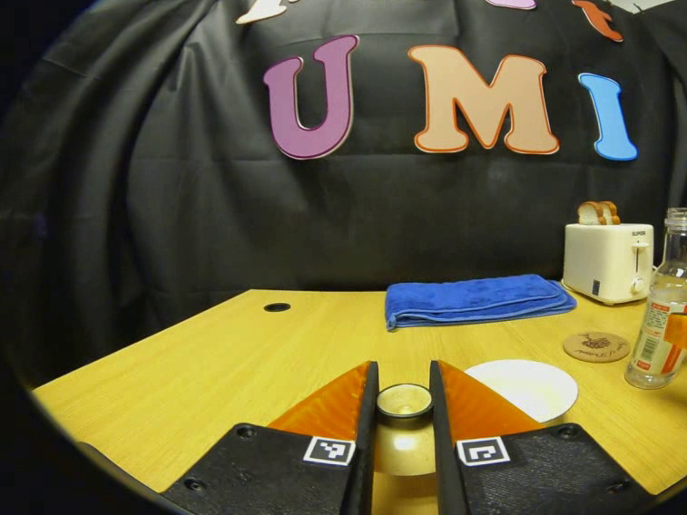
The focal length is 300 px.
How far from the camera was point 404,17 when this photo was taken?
490mm

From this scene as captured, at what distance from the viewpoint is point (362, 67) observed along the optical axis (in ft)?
1.777

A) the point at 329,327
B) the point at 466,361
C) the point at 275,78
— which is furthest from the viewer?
the point at 275,78

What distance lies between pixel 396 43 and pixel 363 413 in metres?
0.775

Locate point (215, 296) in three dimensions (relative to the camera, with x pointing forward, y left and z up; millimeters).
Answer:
(671, 322, -111)

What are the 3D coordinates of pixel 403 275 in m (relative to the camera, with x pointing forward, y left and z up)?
(0.636, -0.132, -0.046)

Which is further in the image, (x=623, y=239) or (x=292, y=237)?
(x=292, y=237)

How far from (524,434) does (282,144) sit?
0.705 m

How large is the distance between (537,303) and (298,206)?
54.7cm

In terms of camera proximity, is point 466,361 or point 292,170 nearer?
point 466,361

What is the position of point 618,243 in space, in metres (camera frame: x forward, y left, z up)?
(0.312, -0.437, 0.016)

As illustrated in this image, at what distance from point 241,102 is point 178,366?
674mm

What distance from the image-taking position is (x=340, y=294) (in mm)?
661

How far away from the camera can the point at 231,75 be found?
59.9cm

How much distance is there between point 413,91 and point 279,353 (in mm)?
627

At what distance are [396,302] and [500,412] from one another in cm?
41.0

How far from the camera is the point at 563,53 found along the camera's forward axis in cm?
40.3

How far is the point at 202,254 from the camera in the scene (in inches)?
25.47

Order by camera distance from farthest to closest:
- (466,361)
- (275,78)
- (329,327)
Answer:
(275,78), (329,327), (466,361)

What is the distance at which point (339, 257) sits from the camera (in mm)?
660

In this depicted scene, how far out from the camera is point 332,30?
21.11 inches

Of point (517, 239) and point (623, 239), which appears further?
point (517, 239)

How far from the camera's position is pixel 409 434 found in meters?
0.104
